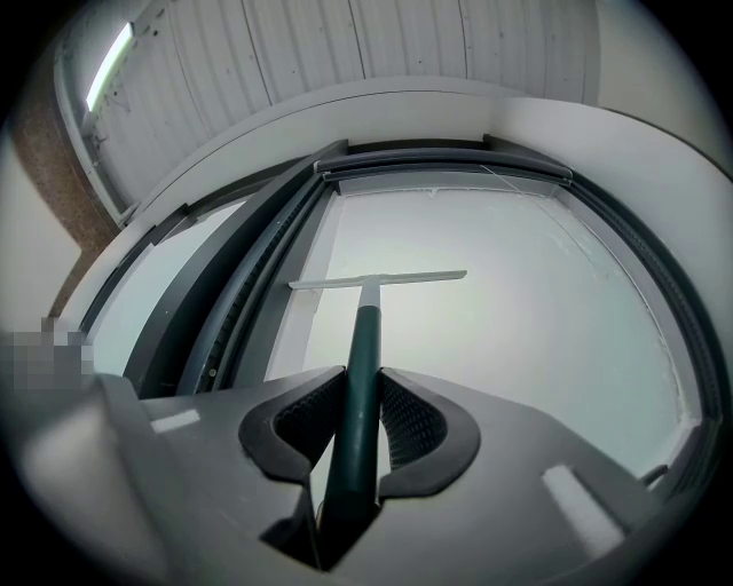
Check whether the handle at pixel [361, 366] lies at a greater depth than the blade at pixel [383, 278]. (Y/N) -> N
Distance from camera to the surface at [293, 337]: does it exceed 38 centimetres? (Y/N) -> N
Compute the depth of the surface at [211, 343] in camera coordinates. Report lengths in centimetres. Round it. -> 12 centimetres
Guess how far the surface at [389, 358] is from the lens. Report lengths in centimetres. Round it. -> 17 centimetres
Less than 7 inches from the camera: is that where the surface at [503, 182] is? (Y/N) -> N
